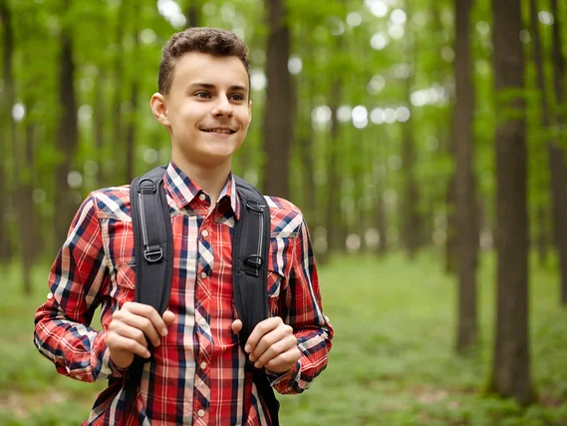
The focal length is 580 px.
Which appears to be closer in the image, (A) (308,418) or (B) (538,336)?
(A) (308,418)

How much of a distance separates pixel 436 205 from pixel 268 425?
29.8m

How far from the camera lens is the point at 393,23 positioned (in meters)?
30.0

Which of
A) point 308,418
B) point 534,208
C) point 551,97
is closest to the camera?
point 308,418

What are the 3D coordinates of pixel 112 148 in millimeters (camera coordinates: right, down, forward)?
(-6195, -2341, 20902)

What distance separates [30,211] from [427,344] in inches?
418

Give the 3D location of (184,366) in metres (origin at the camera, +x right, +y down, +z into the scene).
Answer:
(-0.29, 0.46, 1.72)

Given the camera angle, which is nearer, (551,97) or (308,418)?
(308,418)

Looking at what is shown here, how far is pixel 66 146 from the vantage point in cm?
1665

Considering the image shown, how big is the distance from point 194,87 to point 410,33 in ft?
98.1

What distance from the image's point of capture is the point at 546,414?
21.5ft

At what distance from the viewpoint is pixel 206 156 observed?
187 cm

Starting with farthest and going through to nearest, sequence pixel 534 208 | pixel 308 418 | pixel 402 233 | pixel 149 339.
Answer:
1. pixel 402 233
2. pixel 534 208
3. pixel 308 418
4. pixel 149 339

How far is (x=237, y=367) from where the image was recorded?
1781mm

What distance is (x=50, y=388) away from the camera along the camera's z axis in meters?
8.08

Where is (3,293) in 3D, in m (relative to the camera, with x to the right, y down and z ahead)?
(-7.56, 2.18, 15.63)

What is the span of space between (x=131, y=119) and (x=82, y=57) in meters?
4.79

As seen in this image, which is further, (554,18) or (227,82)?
(554,18)

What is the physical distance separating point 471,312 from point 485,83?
1087cm

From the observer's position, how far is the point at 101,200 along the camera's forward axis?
5.96ft

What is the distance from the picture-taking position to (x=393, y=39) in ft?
101

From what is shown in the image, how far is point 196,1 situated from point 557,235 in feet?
34.9

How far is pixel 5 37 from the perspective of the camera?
13.9m
